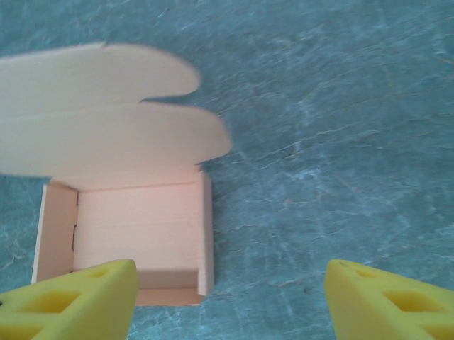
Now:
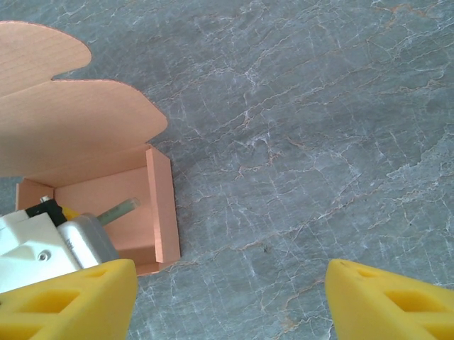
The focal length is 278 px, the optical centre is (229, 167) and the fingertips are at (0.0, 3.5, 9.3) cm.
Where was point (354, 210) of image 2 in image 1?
[400, 261]
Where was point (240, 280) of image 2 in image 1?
[275, 317]
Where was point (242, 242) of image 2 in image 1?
[282, 278]
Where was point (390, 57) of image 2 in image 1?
[449, 111]
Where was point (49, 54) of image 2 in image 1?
[152, 79]
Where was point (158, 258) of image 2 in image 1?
[200, 287]
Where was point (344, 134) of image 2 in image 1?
[396, 182]
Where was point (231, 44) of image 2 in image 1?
[287, 70]
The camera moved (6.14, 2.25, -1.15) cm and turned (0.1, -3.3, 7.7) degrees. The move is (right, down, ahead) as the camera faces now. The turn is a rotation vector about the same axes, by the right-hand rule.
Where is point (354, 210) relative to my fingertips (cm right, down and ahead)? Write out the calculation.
Match in image 1: (400, 261)
Lens distortion: small
Without the rotation = (400, 261) rotated by (-0.1, 3.3, -7.7) degrees = (435, 239)
Disparity in x = 435 - 354 = 81 px
Pixels from centre = 435 - 229 = 206 px
Depth = (focal length * move right - pixels from centre * move ahead) / disparity = (278 * 6.14 - 206 * (-1.15)) / 81 = (1706.92 - (-236.9)) / 81 = 1943.82 / 81 = 24.0 cm
Right of the camera = (x - centre x) * depth / focal length = (354 - 229) * 24.0 / 278 = 10.8 cm
Down from the camera = (y - centre y) * depth / focal length = (210 - 167) * 24.0 / 278 = 3.7 cm
From the fingertips = (right, down, depth) - fingertips = (10.8, 3.7, 24.0) - (0.0, 3.5, 9.3) = (10.8, 0.2, 14.7) cm
Between the fingers? no
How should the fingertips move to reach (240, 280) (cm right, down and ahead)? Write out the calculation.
Match in image 1: (275, 317)
Lens distortion: small
Without the rotation = (275, 317) rotated by (-0.1, 3.3, -7.7) degrees = (312, 311)
Disparity in x = 312 - 240 = 72 px
Pixels from centre = 312 - 229 = 83 px
Depth = (focal length * move right - pixels from centre * move ahead) / disparity = (278 * 6.14 - 83 * (-1.15)) / 72 = (1706.92 - (-95.45)) / 72 = 1802.37 / 72 = 25.0 cm
Right of the camera = (x - centre x) * depth / focal length = (240 - 229) * 25.0 / 278 = 1.0 cm
Down from the camera = (y - centre y) * depth / focal length = (280 - 167) * 25.0 / 278 = 10.2 cm
From the fingertips = (right, down, depth) - fingertips = (1.0, 10.2, 25.0) - (0.0, 3.5, 9.3) = (1.0, 6.7, 15.7) cm
Between the fingers? no
